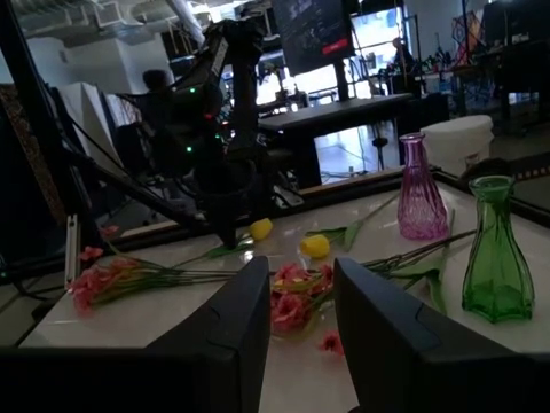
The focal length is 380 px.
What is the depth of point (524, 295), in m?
0.34
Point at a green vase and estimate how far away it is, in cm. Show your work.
Position in the image: (499, 296)
Edge pixels: (499, 176), (499, 321)
Size in the image = 321 - 176 = 145 px
Physical size ~ 13.5 cm
Depth = focal length * physical size / size in the image = 380 * 13.5 / 145 = 35.4 cm
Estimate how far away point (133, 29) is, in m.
4.91
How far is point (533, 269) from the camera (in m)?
0.41
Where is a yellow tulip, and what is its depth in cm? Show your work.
Position in the image: (315, 244)
Edge pixels: (300, 246), (329, 246)
Size in the image = 329 - 300 = 29 px
Physical size ~ 4.1 cm
Depth = focal length * physical size / size in the image = 380 * 4.1 / 29 = 53.7 cm
